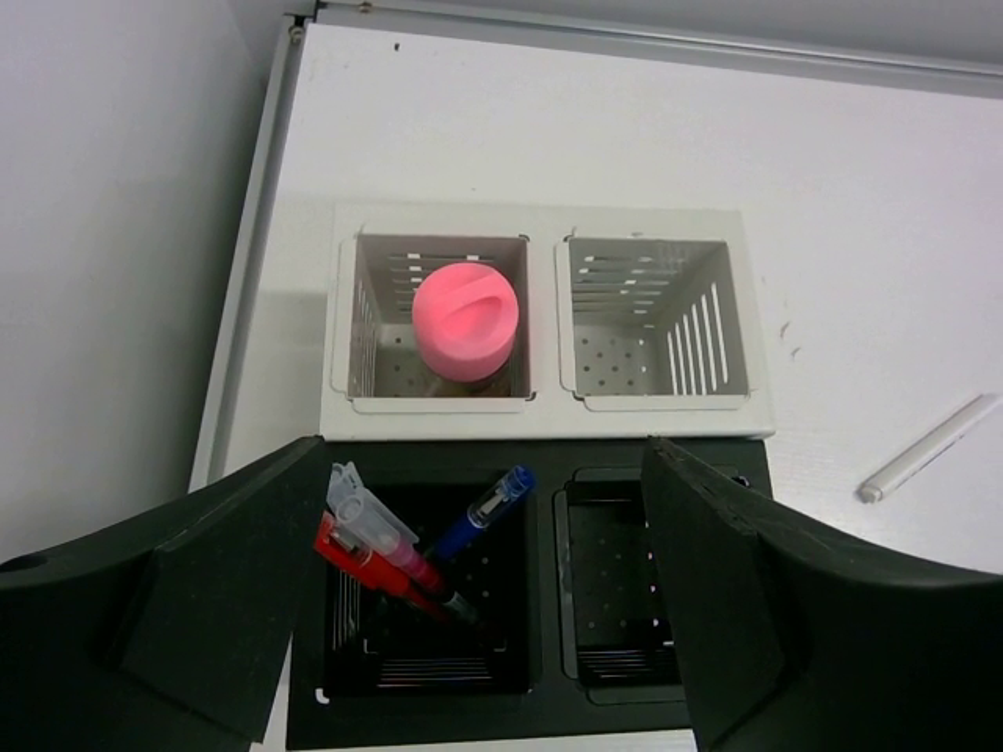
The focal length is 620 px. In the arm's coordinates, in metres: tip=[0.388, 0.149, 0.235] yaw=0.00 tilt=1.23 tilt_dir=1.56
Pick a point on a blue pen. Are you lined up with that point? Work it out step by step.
Blue pen: at (489, 508)
Spot straight below the gripper: (477, 511)
Error right in the image: about 0.005 m
Error up in the image: about 0.001 m
Image right, in the arm's axes = (cos(yaw), sin(yaw)) = (cos(0.00), sin(0.00)) = (1.000, 0.000)
Image up, in the arm's axes = (-sin(yaw), cos(yaw)) = (0.000, 1.000)
Move = error right * image right + error up * image up = 0.005 * (1.000, 0.000) + 0.001 * (0.000, 1.000) = (0.005, 0.001) m
New position = tip + move = (0.388, 0.149) + (0.005, 0.001) = (0.393, 0.150) m
Length of the move = sqrt(0.005^2 + 0.001^2) = 0.005 m
Lined up (within 0.02 m)? 0.005 < 0.02, so yes
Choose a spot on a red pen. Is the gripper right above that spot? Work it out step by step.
Red pen: at (369, 567)
Spot straight below the gripper: (477, 511)
Error right in the image: about -0.041 m
Error up in the image: about -0.021 m
Image right, in the arm's axes = (cos(yaw), sin(yaw)) = (cos(0.00), sin(0.00)) = (1.000, 0.000)
Image up, in the arm's axes = (-sin(yaw), cos(yaw)) = (0.000, 1.000)
Move = error right * image right + error up * image up = -0.041 * (1.000, 0.000) + (-0.021) * (0.000, 1.000) = (-0.041, -0.021) m
New position = tip + move = (0.388, 0.149) + (-0.041, -0.021) = (0.347, 0.128) m
Length of the move = sqrt((-0.041)^2 + (-0.021)^2) = 0.046 m
Lined up (within 0.02 m)? 0.046 >= 0.02, so no
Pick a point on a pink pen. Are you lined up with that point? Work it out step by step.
Pink pen: at (375, 531)
Spot straight below the gripper: (477, 511)
Error right in the image: about -0.037 m
Error up in the image: about -0.009 m
Image right, in the arm's axes = (cos(yaw), sin(yaw)) = (cos(0.00), sin(0.00)) = (1.000, 0.000)
Image up, in the arm's axes = (-sin(yaw), cos(yaw)) = (0.000, 1.000)
Move = error right * image right + error up * image up = -0.037 * (1.000, 0.000) + (-0.009) * (0.000, 1.000) = (-0.037, -0.009) m
New position = tip + move = (0.388, 0.149) + (-0.037, -0.009) = (0.351, 0.140) m
Length of the move = sqrt((-0.037)^2 + (-0.009)^2) = 0.038 m
Lined up (within 0.02 m)? 0.038 >= 0.02, so no
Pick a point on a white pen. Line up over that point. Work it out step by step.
White pen: at (928, 450)
Spot straight below the gripper: (477, 511)
Error right in the image: about 0.293 m
Error up in the image: about 0.058 m
Image right, in the arm's axes = (cos(yaw), sin(yaw)) = (cos(0.00), sin(0.00)) = (1.000, 0.000)
Image up, in the arm's axes = (-sin(yaw), cos(yaw)) = (0.000, 1.000)
Move = error right * image right + error up * image up = 0.293 * (1.000, 0.000) + 0.058 * (0.000, 1.000) = (0.293, 0.058) m
New position = tip + move = (0.388, 0.149) + (0.293, 0.058) = (0.681, 0.207) m
Length of the move = sqrt(0.293^2 + 0.058^2) = 0.299 m
Lined up already (within 0.02 m)? 0.299 >= 0.02, so no
